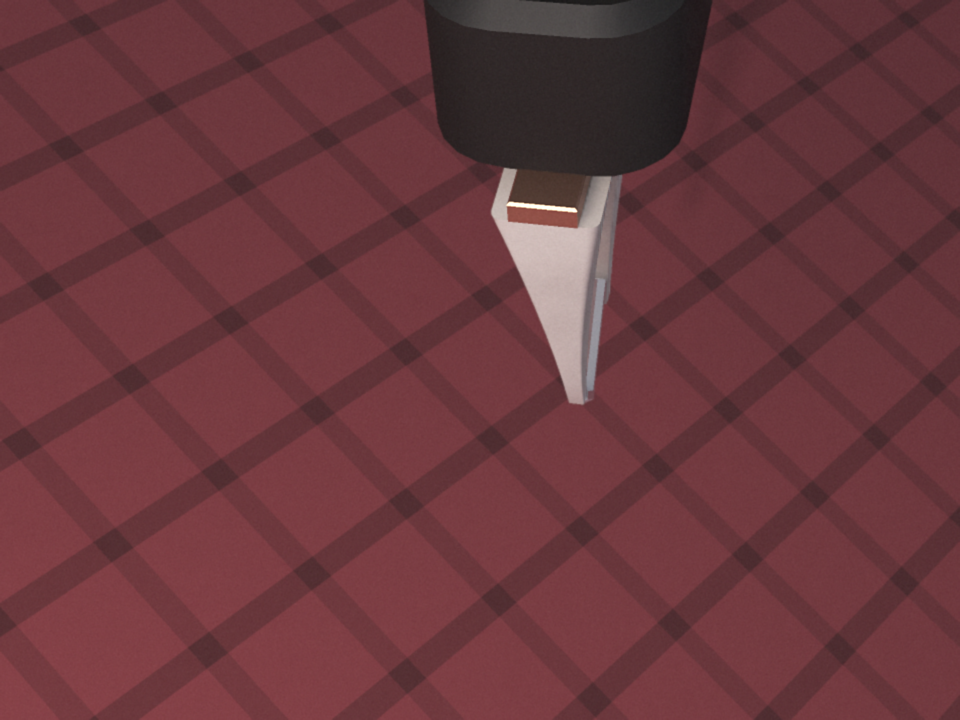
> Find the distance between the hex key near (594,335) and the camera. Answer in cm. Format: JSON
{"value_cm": 49.2}
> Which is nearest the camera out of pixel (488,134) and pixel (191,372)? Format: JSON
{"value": "pixel (488,134)"}
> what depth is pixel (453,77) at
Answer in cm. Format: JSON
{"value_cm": 37.8}
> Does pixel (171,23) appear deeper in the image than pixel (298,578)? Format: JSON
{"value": true}
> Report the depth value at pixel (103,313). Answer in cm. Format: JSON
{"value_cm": 58.8}
